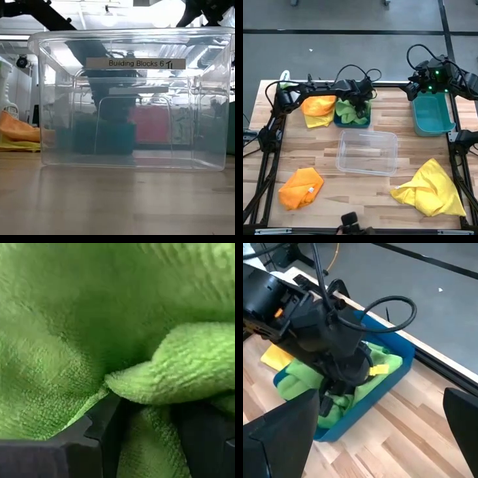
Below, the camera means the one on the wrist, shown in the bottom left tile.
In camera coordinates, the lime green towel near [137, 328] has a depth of 86 millimetres.
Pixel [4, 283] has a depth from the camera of 82 millimetres.
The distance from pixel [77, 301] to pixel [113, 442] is 53 millimetres.
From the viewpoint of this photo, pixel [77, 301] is 82 millimetres away.
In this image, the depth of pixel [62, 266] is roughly 75 millimetres.
